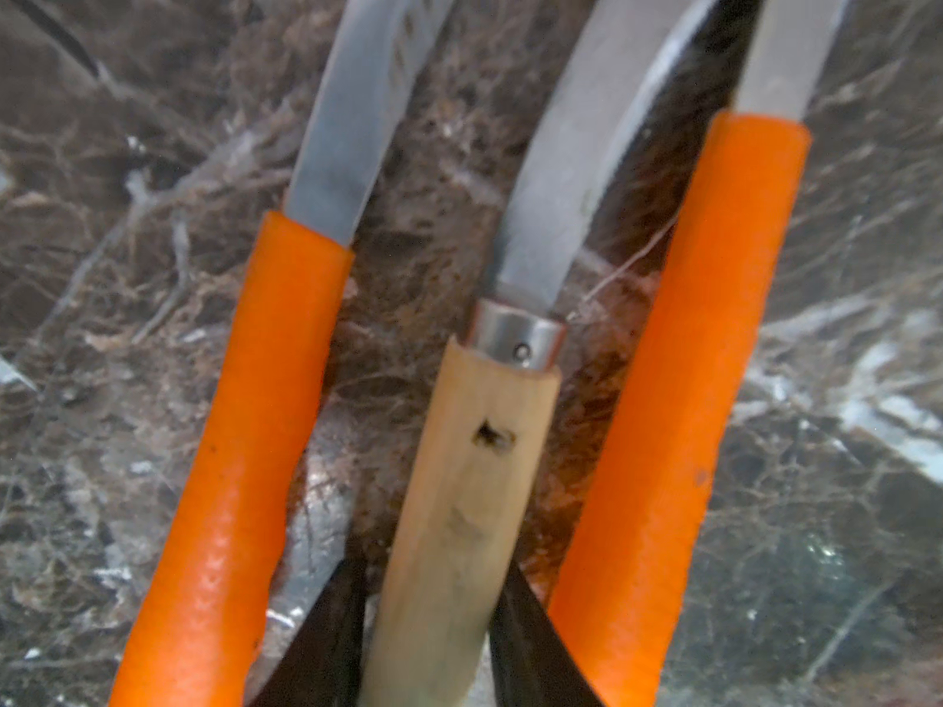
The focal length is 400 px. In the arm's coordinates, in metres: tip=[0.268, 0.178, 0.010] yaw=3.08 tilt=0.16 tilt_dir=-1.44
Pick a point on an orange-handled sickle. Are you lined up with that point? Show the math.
Orange-handled sickle: at (198, 629)
Going straight down, the gripper lands at: (429, 572)
Error right in the picture: about -0.043 m
Error up in the picture: about 0.007 m (as if seen from straight overhead; perspective puts the point's pixel below the landing spot)
Picture right, in the arm's axes = (cos(yaw), sin(yaw)) = (cos(3.08), sin(3.08)) = (-0.998, 0.062)
Picture up, in the arm's axes = (-sin(yaw), cos(yaw)) = (-0.062, -0.998)
Move = error right * picture right + error up * picture up = -0.043 * (-0.998, 0.062) + 0.007 * (-0.062, -0.998) = (0.042, -0.010) m
New position = tip + move = (0.268, 0.178) + (0.042, -0.010) = (0.310, 0.168) m
Distance to move = sqrt(0.042^2 + (-0.010)^2) = 0.043 m
Lined up (within 0.02 m)? 0.043 >= 0.02, so no
